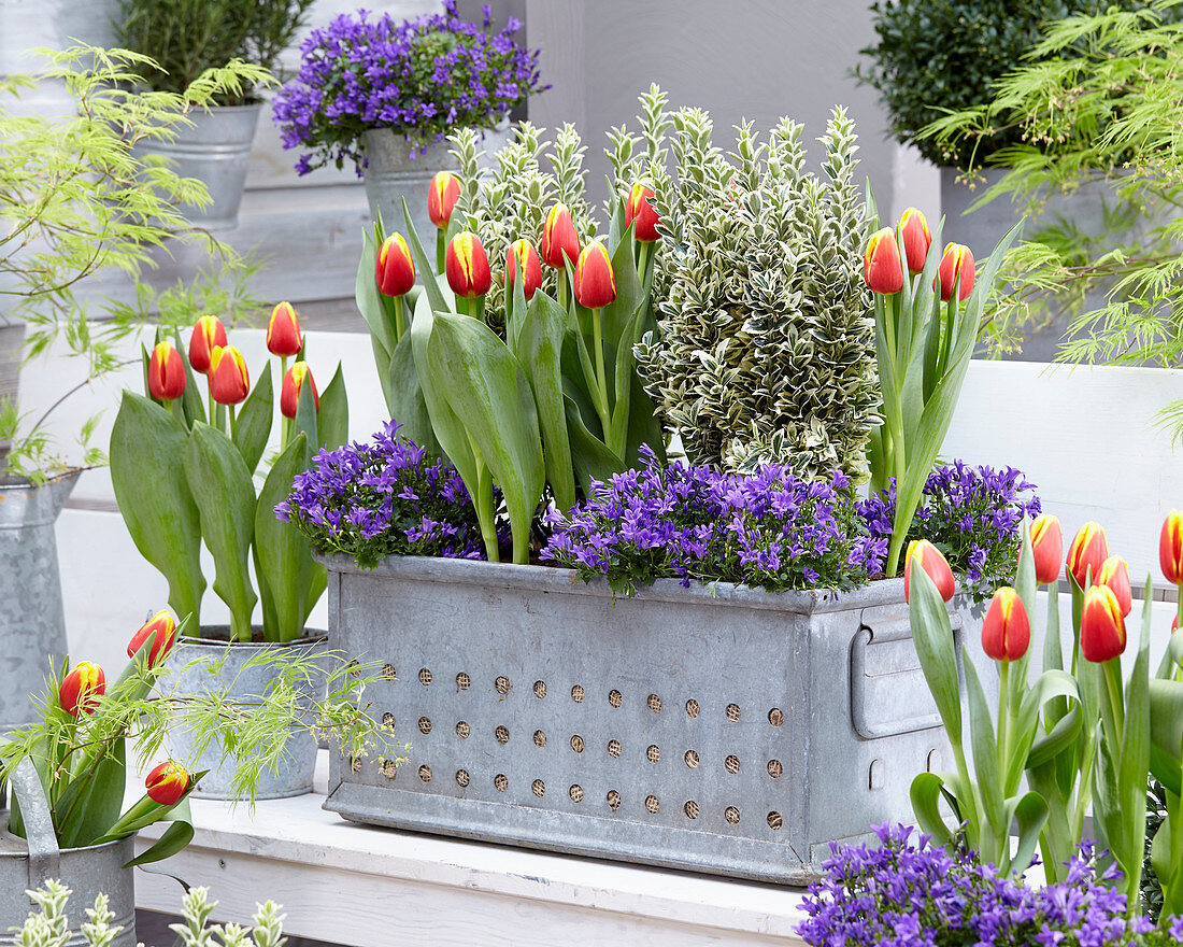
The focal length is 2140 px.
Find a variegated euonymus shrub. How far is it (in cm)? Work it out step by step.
Position in the image: (765, 304)
Edges: (750, 126), (779, 463)
Apparent size = sqrt((779 - 750)^2 + (463 - 126)^2) = 338 px
Physical size ≈ 26.2 cm
Depth = focal length * physical size / apparent size = 2140 * 26.2 / 338 = 165.9 cm
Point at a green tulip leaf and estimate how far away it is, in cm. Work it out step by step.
Position in the image: (492, 412)
Edges: (453, 312), (527, 559)
Apparent size = sqrt((527 - 453)^2 + (559 - 312)^2) = 258 px
Physical size ≈ 19.8 cm
Depth = focal length * physical size / apparent size = 2140 * 19.8 / 258 = 164.2 cm
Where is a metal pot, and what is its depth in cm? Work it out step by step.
Position in the image: (243, 687)
Edges: (212, 627), (267, 797)
Apparent size = sqrt((267 - 212)^2 + (797 - 627)^2) = 179 px
Physical size ≈ 15.7 cm
Depth = focal length * physical size / apparent size = 2140 * 15.7 / 179 = 187.7 cm
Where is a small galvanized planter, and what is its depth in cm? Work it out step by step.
Position in the image: (636, 712)
Edges: (370, 689), (943, 741)
Apparent size = sqrt((943 - 370)^2 + (741 - 689)^2) = 575 px
Physical size ≈ 44.6 cm
Depth = focal length * physical size / apparent size = 2140 * 44.6 / 575 = 166.0 cm
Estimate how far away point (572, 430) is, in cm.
172.4
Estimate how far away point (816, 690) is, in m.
1.587
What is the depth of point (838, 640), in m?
1.599
